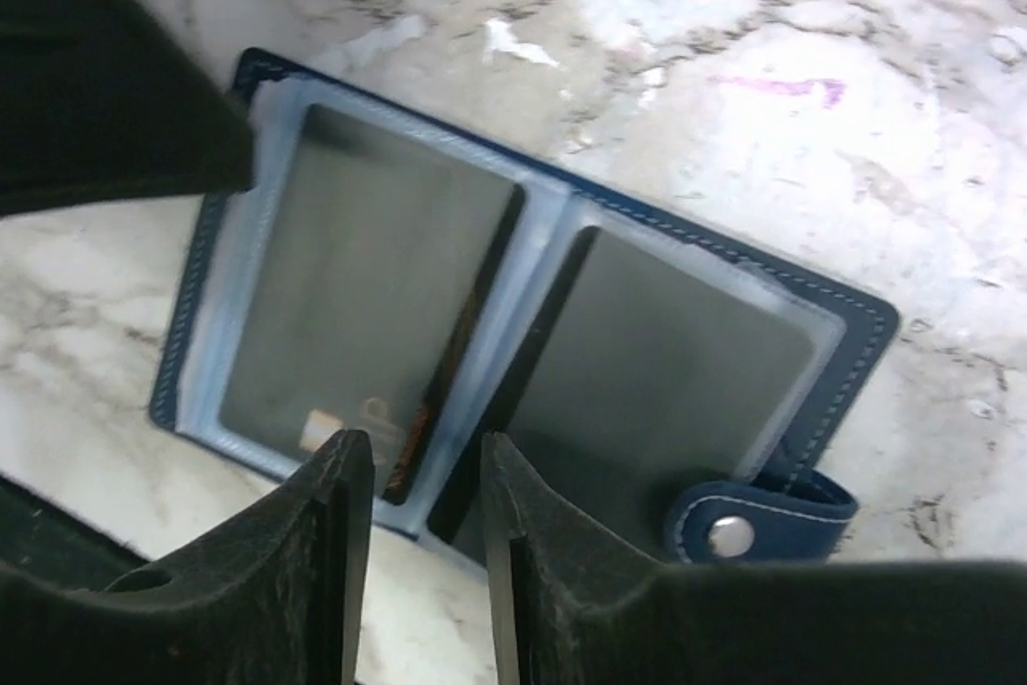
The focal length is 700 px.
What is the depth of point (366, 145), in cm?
16.4
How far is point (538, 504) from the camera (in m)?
0.100
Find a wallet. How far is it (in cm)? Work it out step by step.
Position in the image: (437, 299)
Endpoints: (193, 238), (854, 499)
Span in pixels = sqrt((854 - 193)^2 + (499 - 238)^2) = 711 px
Real span: about 17.0 cm
Depth = focal length * real span / span in pixels = 700 * 17.0 / 711 = 16.7 cm
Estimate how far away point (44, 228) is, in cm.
19.3
